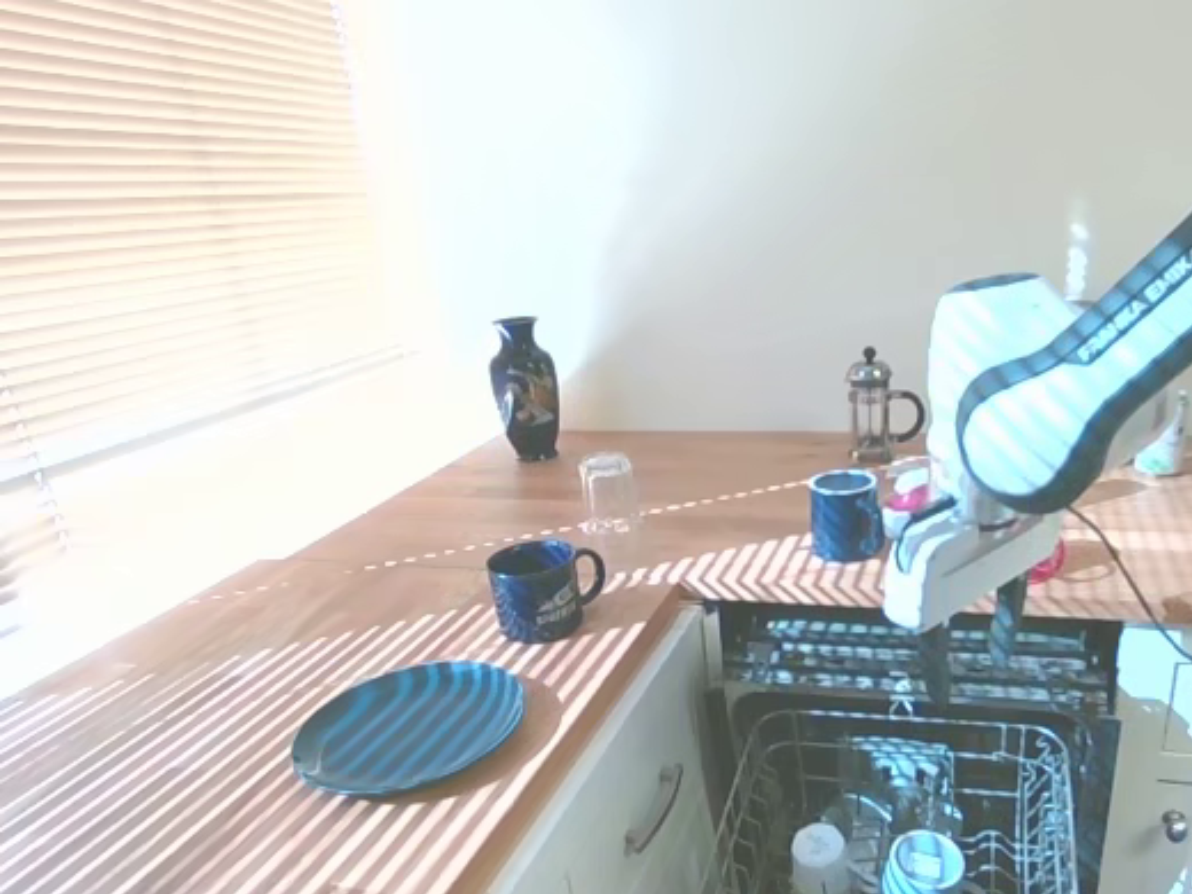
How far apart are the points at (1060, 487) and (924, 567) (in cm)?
15.3
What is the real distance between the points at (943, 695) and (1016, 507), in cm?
24.7
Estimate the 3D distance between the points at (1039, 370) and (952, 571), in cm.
21.4
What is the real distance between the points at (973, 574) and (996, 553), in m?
0.031
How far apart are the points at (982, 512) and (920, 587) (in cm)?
7.6
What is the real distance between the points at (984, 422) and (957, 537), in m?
0.156
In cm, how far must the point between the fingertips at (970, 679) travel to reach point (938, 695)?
4.9
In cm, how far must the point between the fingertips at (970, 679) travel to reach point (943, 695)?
5.1
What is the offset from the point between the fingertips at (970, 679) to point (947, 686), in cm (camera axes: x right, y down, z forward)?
-3.1, 0.0, -4.3
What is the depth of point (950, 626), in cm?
75.1
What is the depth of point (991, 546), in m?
0.749
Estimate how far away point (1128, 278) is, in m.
0.503
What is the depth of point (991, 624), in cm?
83.2
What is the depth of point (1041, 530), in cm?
79.0
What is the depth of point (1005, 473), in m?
0.568
